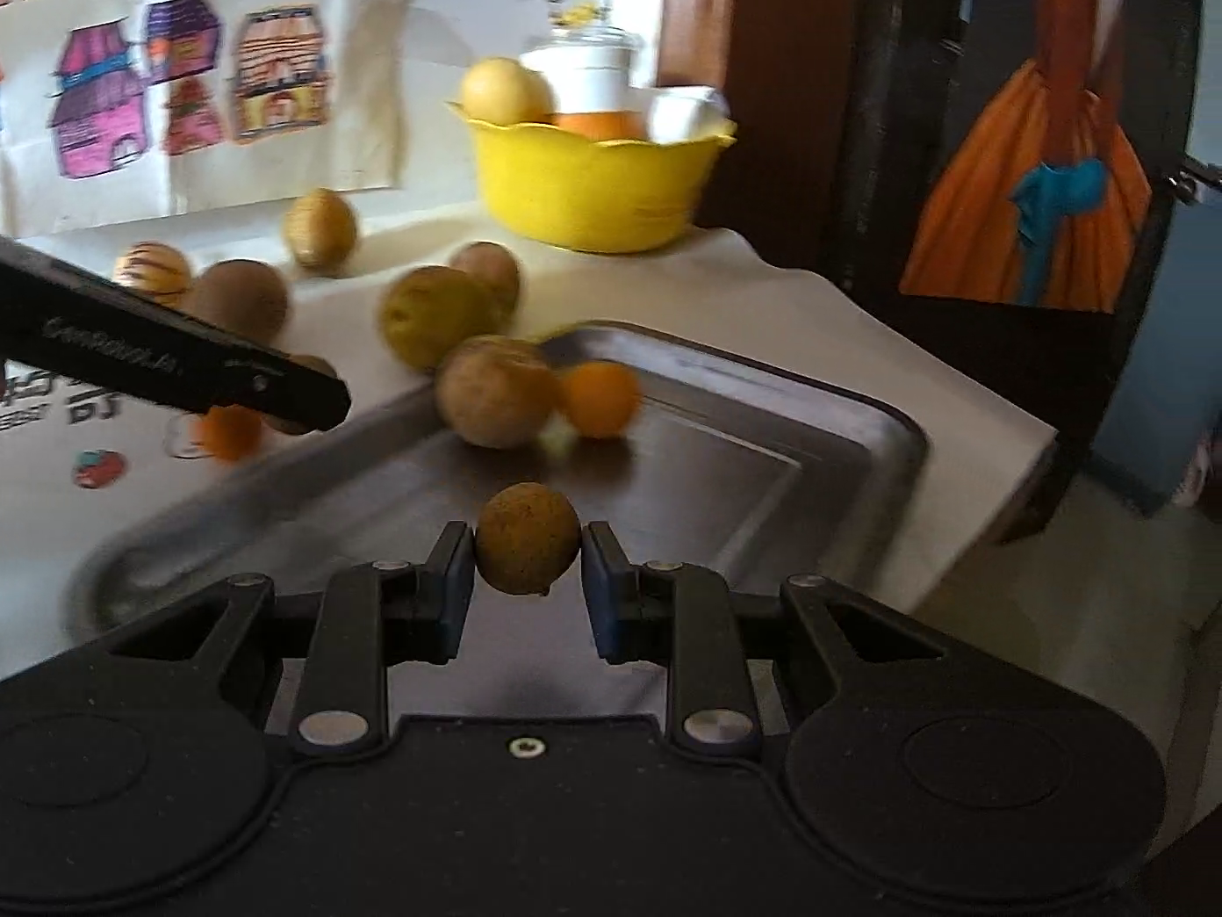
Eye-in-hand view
What's the actual width across the orange at (600, 391)? Use inches. -> 1.3
Need to know the nearer one: the yellow bowl at (565, 189) or the orange at (600, 391). -> orange
I want to know how far the metal tray at (751, 471) is from the yellow bowl at (565, 189). Use inches. -> 9.6
